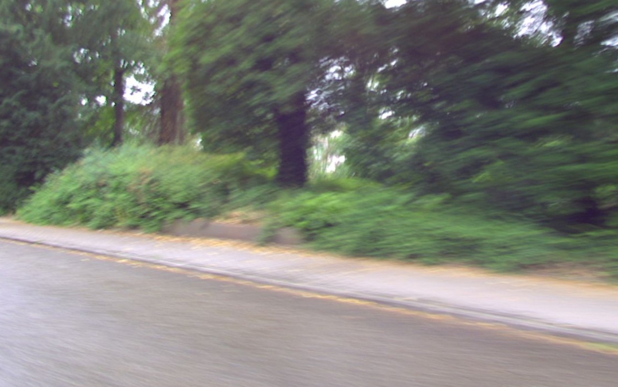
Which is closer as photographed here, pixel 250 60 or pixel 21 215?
pixel 250 60

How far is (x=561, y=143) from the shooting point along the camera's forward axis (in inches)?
350

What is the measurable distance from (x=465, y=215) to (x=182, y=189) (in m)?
7.28

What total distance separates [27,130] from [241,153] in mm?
11537

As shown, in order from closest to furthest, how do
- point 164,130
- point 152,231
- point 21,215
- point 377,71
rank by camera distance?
point 377,71 → point 152,231 → point 21,215 → point 164,130

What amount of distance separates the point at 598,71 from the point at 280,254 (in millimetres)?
6259

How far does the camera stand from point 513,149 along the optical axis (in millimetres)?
8728

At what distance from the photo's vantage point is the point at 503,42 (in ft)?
26.1

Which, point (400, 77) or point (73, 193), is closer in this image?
point (400, 77)

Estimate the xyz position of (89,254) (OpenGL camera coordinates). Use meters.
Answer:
(-4.55, -1.22, -12.28)

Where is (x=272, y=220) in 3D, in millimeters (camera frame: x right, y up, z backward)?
(-753, -538, -12043)

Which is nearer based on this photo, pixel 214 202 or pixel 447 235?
pixel 447 235

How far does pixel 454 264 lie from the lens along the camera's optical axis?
8595 mm

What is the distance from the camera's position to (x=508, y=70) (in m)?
8.06

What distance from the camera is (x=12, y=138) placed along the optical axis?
21.6 meters

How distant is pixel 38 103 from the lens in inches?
836

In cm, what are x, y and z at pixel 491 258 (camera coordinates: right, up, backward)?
(267, -92, -823)

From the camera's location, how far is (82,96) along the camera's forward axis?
21.3m

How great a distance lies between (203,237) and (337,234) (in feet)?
13.7

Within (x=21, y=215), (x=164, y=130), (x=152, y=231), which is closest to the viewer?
(x=152, y=231)

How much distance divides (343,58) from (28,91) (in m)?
15.3

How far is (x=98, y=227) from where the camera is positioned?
16.5 m

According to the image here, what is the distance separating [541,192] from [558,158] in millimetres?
570
